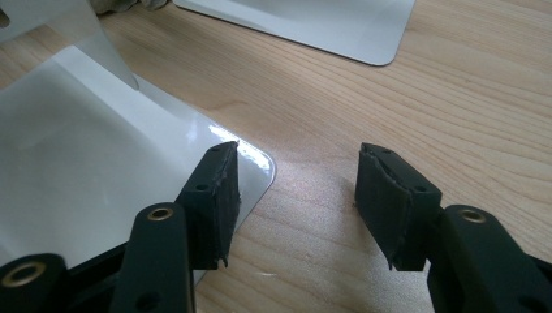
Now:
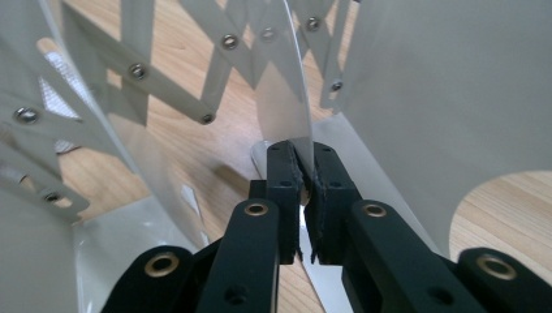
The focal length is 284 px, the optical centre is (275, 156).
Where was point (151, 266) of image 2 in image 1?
on the gripper
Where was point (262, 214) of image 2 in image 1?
on the gripper
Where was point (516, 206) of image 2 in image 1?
out of view
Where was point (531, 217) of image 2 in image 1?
out of view
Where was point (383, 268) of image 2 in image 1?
on the gripper
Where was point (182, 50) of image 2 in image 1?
out of view
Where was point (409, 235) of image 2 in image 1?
on the gripper
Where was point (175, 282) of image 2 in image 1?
on the gripper
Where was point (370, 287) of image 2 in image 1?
on the gripper
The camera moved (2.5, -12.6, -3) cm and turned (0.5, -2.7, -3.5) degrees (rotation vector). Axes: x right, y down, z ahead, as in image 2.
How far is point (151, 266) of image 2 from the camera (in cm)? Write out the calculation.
Same point in image 1: it moves with the camera, so can't triangulate
Depth by eye ≈ 5.8 cm
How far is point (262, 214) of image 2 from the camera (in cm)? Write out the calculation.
Same point in image 1: it moves with the camera, so can't triangulate
Depth by eye ≈ 7.1 cm
